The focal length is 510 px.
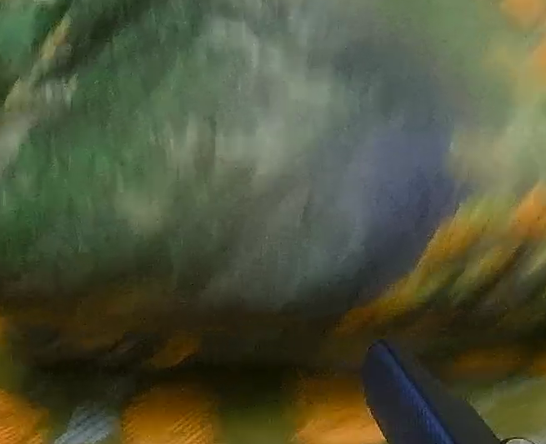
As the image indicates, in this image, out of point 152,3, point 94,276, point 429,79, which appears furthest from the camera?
point 429,79

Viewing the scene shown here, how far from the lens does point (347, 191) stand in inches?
5.50

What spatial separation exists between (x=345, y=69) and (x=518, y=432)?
169mm

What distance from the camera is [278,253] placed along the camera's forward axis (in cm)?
13.1

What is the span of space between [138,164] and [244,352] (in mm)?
74

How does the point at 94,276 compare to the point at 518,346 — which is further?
the point at 518,346

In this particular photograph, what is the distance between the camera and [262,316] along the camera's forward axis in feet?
0.450

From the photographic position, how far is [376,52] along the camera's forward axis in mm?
165

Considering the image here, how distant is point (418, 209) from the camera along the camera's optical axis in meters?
0.149

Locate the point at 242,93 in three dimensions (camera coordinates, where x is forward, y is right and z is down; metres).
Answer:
(0.136, -0.007, -0.034)

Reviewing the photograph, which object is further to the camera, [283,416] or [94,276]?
[283,416]

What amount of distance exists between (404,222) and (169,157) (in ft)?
0.228

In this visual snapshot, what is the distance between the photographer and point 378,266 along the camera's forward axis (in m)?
0.143

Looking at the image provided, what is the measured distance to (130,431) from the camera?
0.163m

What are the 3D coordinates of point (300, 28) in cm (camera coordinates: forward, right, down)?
(15.7, 1.1, -6.1)

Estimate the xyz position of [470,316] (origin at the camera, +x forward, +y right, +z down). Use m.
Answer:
(0.167, 0.069, 0.032)

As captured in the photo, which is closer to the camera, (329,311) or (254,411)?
(329,311)

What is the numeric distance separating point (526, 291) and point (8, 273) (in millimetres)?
166

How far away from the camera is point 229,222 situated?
0.125m

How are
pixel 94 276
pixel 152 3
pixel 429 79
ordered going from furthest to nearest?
1. pixel 429 79
2. pixel 152 3
3. pixel 94 276

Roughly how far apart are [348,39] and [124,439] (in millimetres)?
154

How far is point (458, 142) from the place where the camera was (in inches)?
6.32

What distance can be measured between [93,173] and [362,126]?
78 mm
